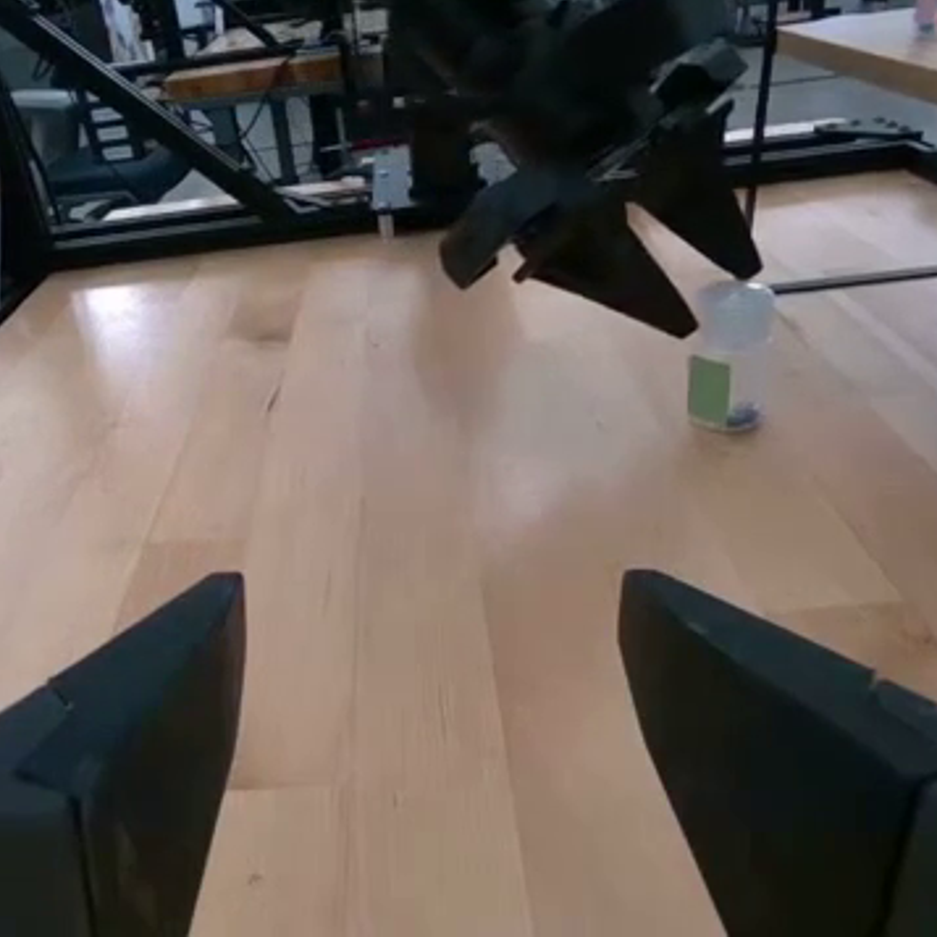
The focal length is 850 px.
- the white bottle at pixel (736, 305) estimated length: 6 cm
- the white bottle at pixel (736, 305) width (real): 3 cm
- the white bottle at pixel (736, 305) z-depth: 36 cm
